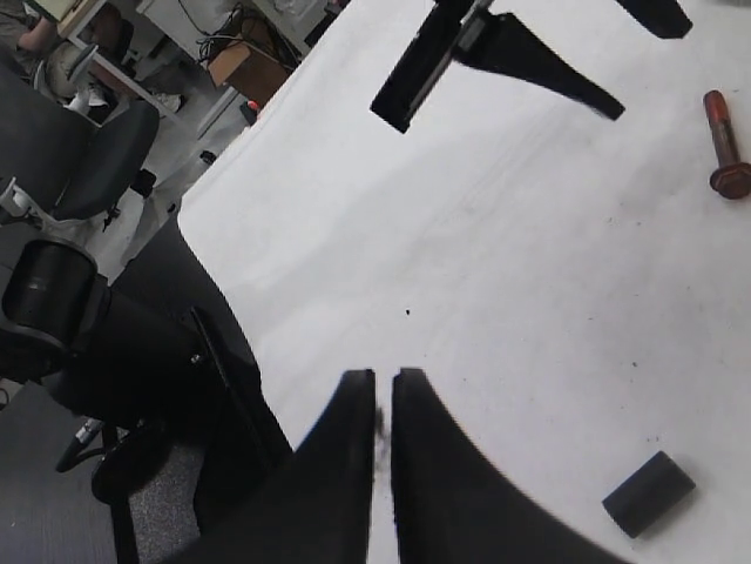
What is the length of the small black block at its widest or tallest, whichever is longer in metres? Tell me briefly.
About 0.034 metres.
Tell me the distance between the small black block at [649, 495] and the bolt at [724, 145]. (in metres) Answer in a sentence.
It comes to 0.176 metres.
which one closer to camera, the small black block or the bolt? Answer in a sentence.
I'd say the small black block.
